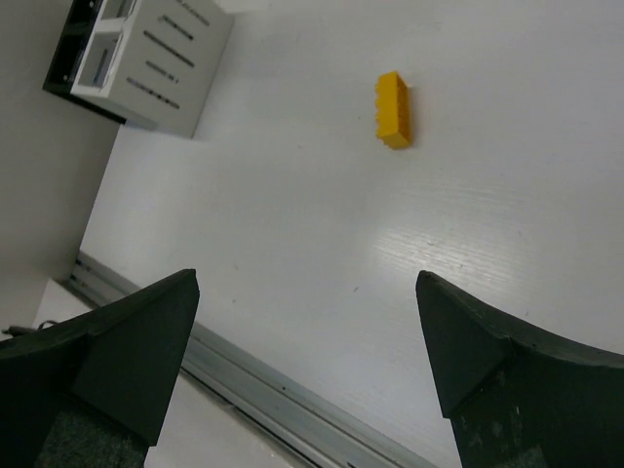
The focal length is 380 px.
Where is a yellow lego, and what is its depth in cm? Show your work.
Pixel: (393, 124)
Endpoints: (392, 72), (394, 148)
Size in the image = √((394 - 392)² + (148 - 72)²) = 76 px
Real size ≈ 7.0 cm
Distance = focal length · real size / size in the image = 380 · 7.0 / 76 = 35.0 cm
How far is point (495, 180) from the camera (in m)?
0.315
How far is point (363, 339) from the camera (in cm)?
35.2
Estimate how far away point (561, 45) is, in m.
0.308
